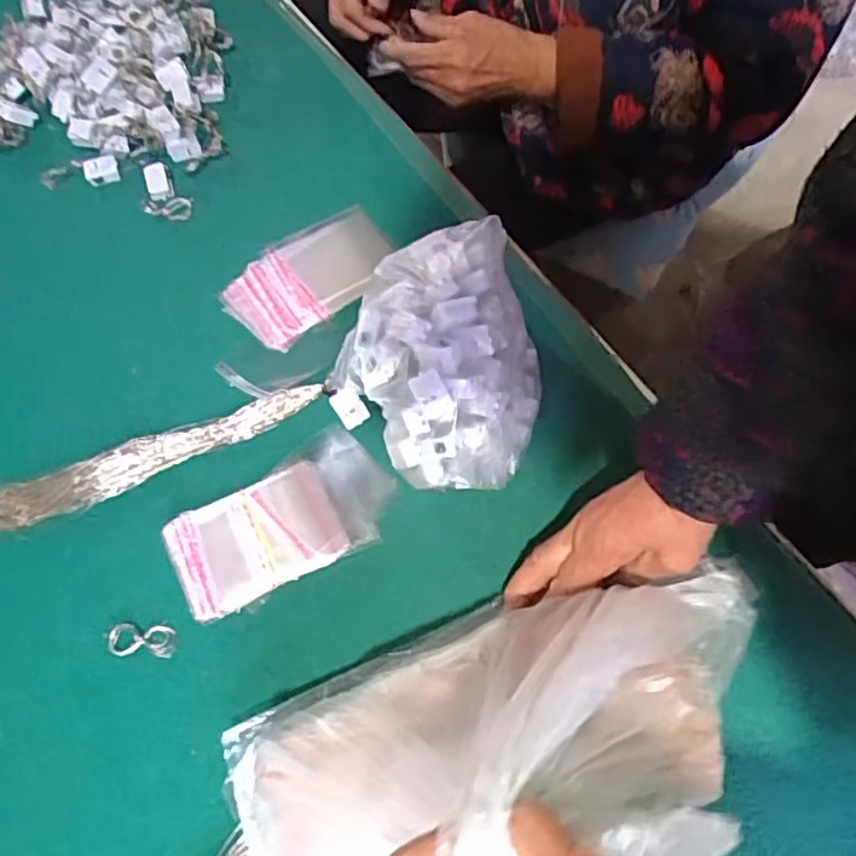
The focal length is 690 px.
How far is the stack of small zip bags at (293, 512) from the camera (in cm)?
47.9
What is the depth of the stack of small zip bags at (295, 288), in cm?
56.0
